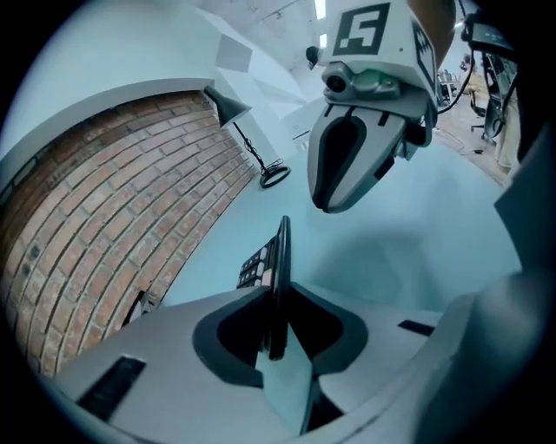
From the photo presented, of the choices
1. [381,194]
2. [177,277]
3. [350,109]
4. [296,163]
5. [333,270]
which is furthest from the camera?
[296,163]

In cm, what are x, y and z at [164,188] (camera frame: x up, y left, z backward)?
(11.6, 42.5, -39.4)

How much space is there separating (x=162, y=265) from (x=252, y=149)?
583 mm

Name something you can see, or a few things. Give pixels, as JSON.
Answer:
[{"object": "calculator", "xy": [279, 251]}]

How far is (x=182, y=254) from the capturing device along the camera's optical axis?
16.11 inches

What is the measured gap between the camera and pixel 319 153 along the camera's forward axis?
12.2 centimetres

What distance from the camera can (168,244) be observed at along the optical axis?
14.96 inches

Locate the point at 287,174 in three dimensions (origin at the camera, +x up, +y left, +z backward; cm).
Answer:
(17.0, -3.4, -48.1)

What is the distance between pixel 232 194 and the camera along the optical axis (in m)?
0.66

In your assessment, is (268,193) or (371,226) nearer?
(371,226)

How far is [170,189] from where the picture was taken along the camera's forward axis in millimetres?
414

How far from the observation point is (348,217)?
0.20 m

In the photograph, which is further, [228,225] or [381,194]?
[228,225]

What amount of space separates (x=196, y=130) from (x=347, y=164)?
76.2 centimetres

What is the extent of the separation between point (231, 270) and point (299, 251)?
0.15m

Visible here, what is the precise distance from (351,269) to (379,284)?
38 mm

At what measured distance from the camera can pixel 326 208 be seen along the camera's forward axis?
115 millimetres

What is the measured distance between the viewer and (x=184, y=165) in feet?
1.54
